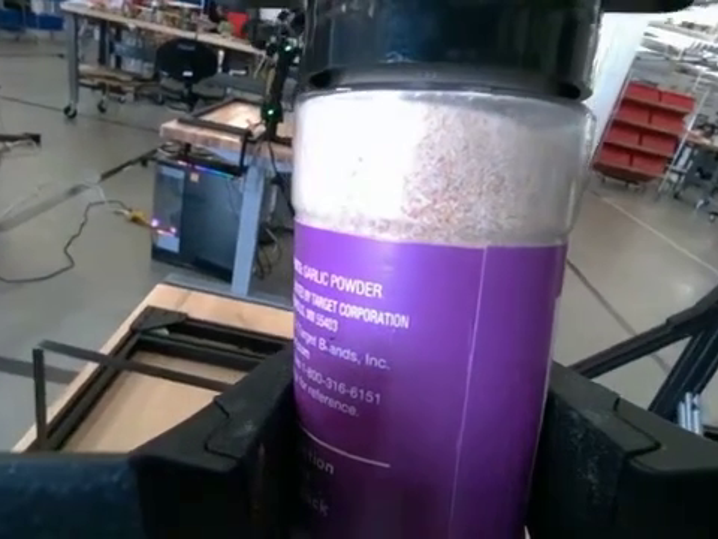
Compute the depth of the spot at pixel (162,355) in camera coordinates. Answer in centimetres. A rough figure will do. about 65 cm
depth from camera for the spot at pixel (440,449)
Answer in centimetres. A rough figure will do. about 7 cm
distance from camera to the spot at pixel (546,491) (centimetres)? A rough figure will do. about 8 cm
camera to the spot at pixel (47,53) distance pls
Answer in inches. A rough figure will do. about 221 in
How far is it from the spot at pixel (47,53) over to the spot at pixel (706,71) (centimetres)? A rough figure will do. about 705 cm
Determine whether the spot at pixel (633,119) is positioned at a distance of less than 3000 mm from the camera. no
